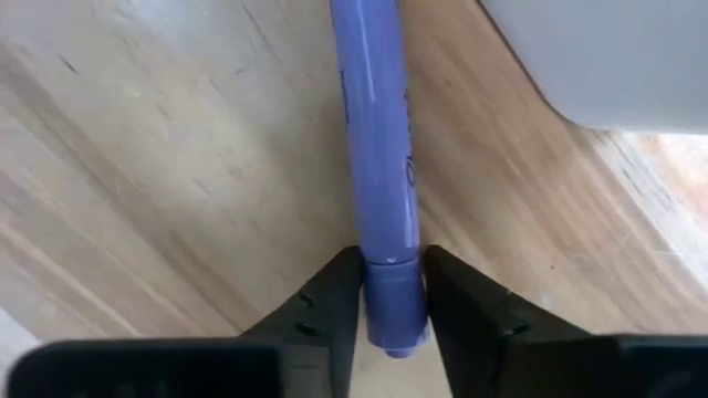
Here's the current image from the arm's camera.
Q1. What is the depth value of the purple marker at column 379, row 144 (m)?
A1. It's 0.086 m away.

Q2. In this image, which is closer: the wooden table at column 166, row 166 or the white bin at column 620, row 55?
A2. The white bin is closer to the camera.

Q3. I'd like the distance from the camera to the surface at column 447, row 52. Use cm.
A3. Looks like 10.0 cm.

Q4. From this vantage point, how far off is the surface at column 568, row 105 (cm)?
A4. About 9.9 cm from the camera.

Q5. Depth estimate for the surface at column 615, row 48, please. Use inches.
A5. Roughly 3.0 in.

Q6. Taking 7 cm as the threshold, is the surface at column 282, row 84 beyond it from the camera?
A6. yes

